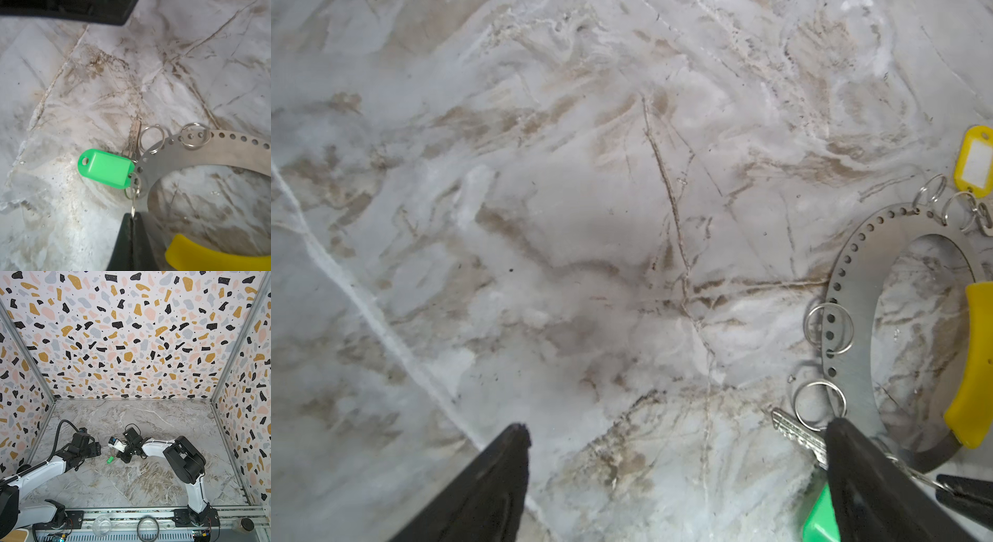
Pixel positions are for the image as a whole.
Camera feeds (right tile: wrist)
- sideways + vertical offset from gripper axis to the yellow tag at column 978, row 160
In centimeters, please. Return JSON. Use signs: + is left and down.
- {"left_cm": -19.3, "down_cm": -3.3}
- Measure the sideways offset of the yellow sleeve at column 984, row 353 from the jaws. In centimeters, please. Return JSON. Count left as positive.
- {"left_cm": -16.1}
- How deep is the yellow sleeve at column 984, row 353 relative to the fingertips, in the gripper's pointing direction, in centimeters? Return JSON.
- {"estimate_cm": 7.4}
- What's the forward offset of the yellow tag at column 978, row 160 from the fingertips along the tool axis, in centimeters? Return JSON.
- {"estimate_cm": 15.4}
